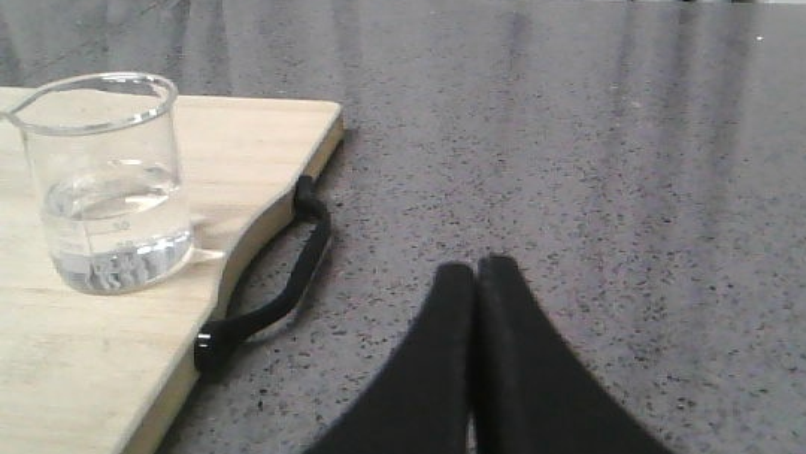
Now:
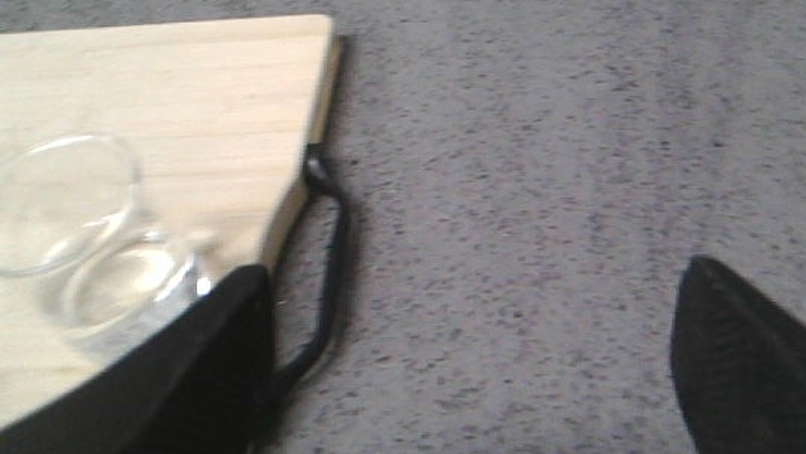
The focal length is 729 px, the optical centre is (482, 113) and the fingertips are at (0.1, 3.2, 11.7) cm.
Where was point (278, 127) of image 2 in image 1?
[279, 160]
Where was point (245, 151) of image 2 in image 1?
[247, 172]
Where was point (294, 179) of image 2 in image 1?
[285, 193]
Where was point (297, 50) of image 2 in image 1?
[306, 119]
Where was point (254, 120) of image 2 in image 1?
[259, 155]
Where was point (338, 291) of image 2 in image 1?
[307, 282]
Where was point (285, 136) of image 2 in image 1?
[284, 166]
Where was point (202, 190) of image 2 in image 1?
[202, 191]
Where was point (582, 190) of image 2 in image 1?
[543, 238]
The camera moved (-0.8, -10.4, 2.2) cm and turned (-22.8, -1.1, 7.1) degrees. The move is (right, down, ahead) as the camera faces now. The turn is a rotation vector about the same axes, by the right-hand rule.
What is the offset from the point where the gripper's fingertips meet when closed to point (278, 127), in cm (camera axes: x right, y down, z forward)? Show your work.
Match in image 1: (279, 160)
Lens distortion: small
Corrected for the turn = (279, 160) rotated by (22.8, 1.1, -7.1) degrees = (274, -112)
Shift in y = -112 - 127 = -239 px
Pixels from centre = -112 - 113 = -225 px
Depth = (focal length * move down - pixels from centre * move ahead) / shift = (729 * (-10.4) - (-225) * 2.2) / (-239) = (-7581.6 - (-495)) / (-239) = -7086.6 / (-239) = 29.7 cm
Right of the camera = (x - centre x) * depth / focal length = (278 - 482) * 29.7 / 729 = -8.3 cm
Down from the camera = (y - centre y) * depth / focal length = (127 - 113) * 29.7 / 729 = 0.6 cm
From the fingertips = (right, down, depth) - fingertips = (-8.3, 0.6, 29.7) - (0.1, 3.2, 11.7) = (-8.4, -2.6, 18.0) cm
Would closing now pinch that exact spot? no
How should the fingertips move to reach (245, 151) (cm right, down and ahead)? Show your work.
Match in image 1: (247, 172)
Lens distortion: small
Corrected for the turn = (247, 172) rotated by (22.8, 1.1, -7.1) degrees = (244, -95)
Shift in y = -95 - 151 = -246 px
Pixels from centre = -95 - 113 = -208 px
Depth = (focal length * move down - pixels from centre * move ahead) / shift = (729 * (-10.4) - (-208) * 2.2) / (-246) = (-7581.6 - (-457.6)) / (-246) = -7124 / (-246) = 29.0 cm
Right of the camera = (x - centre x) * depth / focal length = (245 - 482) * 29.0 / 729 = -9.4 cm
Down from the camera = (y - centre y) * depth / focal length = (151 - 113) * 29.0 / 729 = 1.5 cm
From the fingertips = (right, down, depth) - fingertips = (-9.4, 1.5, 29.0) - (0.1, 3.2, 11.7) = (-9.5, -1.7, 17.3) cm
Would closing now pinch that exact spot? no
